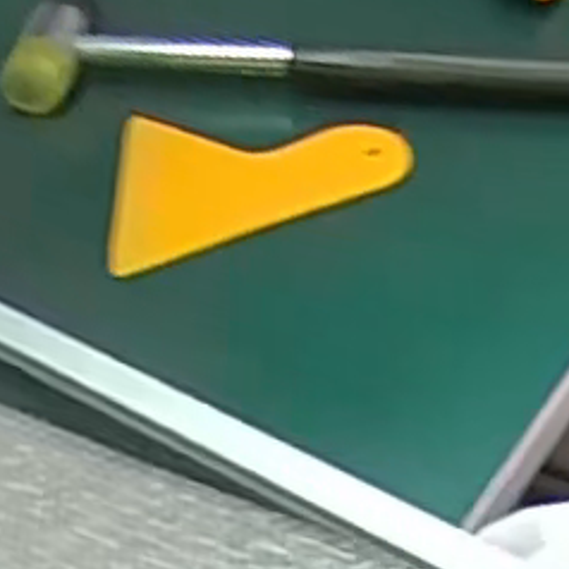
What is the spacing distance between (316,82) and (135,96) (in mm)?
69

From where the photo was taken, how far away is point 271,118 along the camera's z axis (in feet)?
1.725

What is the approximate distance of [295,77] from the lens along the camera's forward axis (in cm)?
51.9

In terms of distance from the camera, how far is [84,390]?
0.386 metres

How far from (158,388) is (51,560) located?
0.177 feet

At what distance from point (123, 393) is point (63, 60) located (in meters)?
0.179

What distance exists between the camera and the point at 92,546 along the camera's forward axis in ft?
1.164

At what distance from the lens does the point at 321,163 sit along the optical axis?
496mm

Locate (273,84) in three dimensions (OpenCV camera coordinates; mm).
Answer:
(-4, -75, 523)

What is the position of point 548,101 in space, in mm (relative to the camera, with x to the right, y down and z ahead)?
(96, -67, 500)

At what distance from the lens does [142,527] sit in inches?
13.95

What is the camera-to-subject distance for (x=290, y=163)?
497 mm

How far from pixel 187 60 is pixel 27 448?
0.195 metres

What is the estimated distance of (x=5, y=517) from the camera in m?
0.367

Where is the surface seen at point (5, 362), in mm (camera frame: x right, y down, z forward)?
(-80, 22, 399)

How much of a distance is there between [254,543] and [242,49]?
0.762 ft

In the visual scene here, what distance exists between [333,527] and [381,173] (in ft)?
0.594

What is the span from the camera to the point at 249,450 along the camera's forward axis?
36.1 cm
